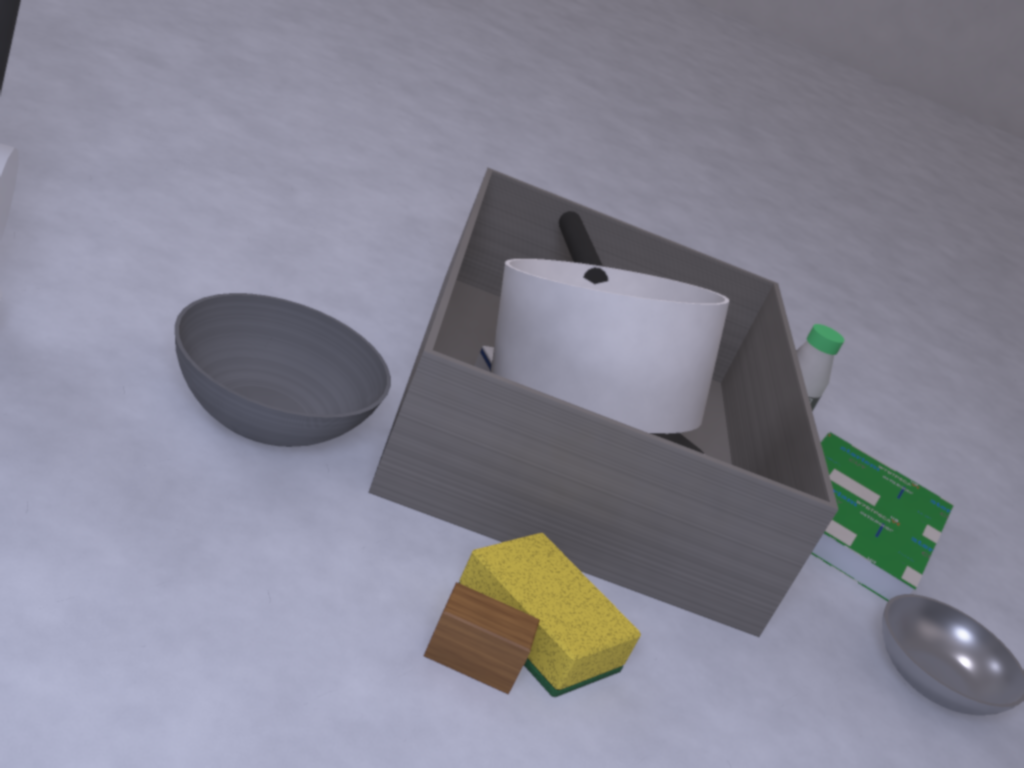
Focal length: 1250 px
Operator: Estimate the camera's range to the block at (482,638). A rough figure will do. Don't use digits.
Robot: seventy-four centimetres
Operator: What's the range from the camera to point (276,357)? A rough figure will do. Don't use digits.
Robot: ninety-four centimetres
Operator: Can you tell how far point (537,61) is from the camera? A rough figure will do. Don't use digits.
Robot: two hundred ten centimetres
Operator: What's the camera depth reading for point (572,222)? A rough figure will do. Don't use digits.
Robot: one hundred fourteen centimetres
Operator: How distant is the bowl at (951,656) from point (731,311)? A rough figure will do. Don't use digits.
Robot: forty centimetres
